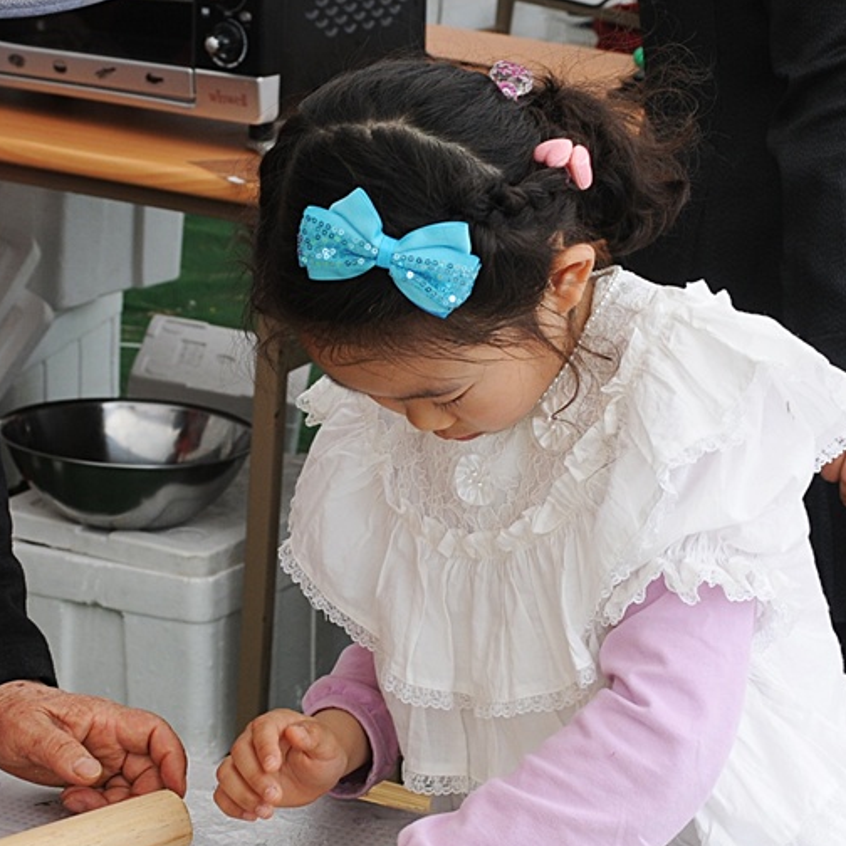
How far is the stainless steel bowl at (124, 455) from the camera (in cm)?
294.3
